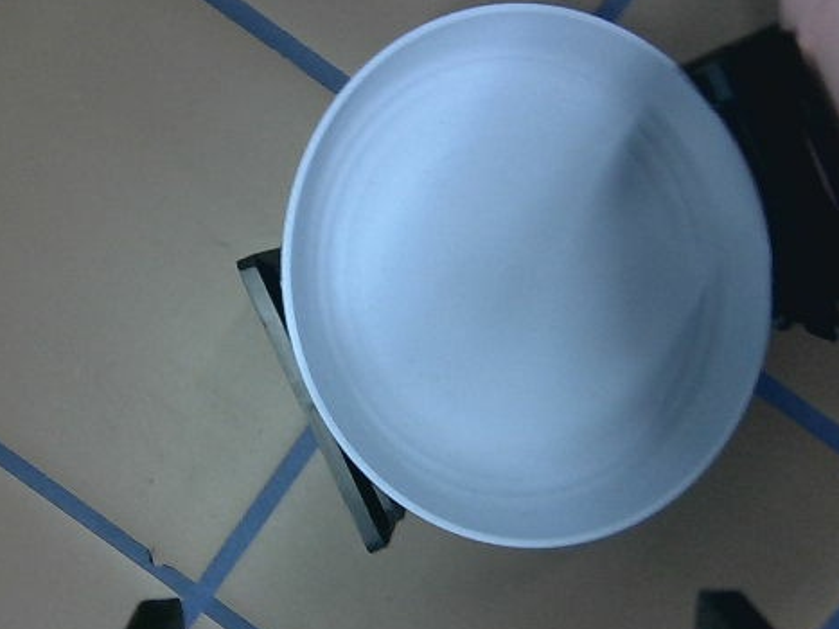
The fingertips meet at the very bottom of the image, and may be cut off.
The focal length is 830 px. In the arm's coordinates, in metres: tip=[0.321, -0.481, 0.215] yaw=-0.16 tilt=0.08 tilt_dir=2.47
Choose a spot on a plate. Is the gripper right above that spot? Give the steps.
Plate: at (527, 274)
Where the gripper would land: (435, 423)
Error right in the image ≈ 0.039 m
Error up in the image ≈ 0.060 m
Image right, in the arm's axes = (cos(yaw), sin(yaw)) = (cos(-0.16), sin(-0.16)) = (0.987, -0.159)
Image up, in the arm's axes = (-sin(yaw), cos(yaw)) = (0.159, 0.987)
Move = error right × image right + error up × image up = 0.039 × (0.987, -0.159) + 0.060 × (0.159, 0.987) = (0.048, 0.053) m
Goal = tip + move = (0.321, -0.481) + (0.048, 0.053) = (0.369, -0.428) m
Length of the move = √(0.048² + 0.053²) = 0.072 m
Lined up (within 0.02 m)? 0.072 ≥ 0.02, so no
